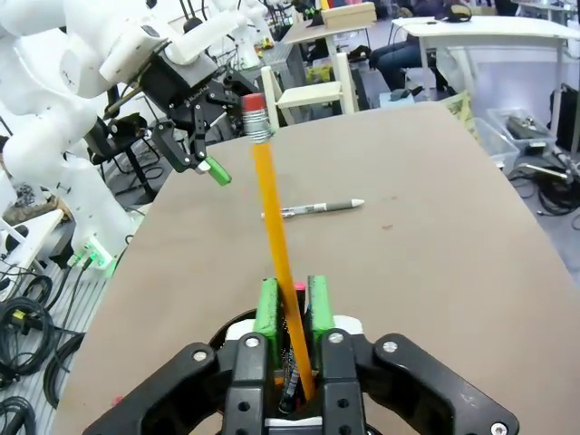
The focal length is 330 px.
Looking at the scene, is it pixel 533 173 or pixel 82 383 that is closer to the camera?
pixel 82 383

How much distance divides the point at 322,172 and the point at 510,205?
0.281m

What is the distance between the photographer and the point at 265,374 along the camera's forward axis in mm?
83

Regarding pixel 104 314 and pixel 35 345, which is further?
pixel 35 345

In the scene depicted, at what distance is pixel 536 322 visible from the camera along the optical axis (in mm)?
233

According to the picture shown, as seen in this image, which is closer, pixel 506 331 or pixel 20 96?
pixel 506 331

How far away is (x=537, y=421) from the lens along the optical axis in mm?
169

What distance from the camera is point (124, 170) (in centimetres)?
284.7

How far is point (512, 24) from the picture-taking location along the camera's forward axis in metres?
1.276

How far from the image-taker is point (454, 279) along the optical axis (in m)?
0.299

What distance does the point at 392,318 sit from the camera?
0.945 feet

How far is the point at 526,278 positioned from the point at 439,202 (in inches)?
6.00

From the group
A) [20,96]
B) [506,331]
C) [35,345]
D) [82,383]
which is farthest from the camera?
[35,345]

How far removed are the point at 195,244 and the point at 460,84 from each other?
2.600 m

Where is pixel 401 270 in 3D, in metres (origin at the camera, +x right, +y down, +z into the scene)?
(0.114, 0.047, 0.328)

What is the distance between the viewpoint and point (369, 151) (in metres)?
0.519

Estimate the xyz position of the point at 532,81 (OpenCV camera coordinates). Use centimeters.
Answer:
(246.7, -147.4, 248.0)

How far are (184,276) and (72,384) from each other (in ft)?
0.684

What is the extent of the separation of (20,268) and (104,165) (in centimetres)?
235.6

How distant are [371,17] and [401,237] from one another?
1814 mm

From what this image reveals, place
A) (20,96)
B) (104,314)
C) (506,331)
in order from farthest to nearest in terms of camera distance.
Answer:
(20,96) > (104,314) > (506,331)

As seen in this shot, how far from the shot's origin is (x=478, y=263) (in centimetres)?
30.3

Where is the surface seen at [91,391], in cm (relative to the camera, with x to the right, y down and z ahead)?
(-23.1, 19.2, 29.5)
